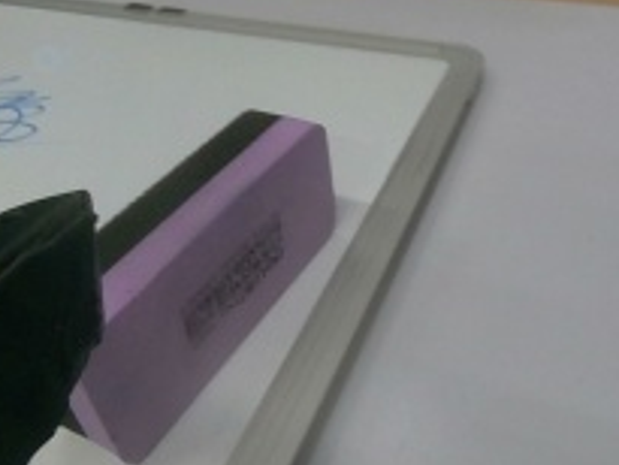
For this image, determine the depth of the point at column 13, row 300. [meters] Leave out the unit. 0.070
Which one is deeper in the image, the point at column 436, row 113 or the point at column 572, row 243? point at column 436, row 113
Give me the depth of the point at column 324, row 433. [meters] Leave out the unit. 0.197
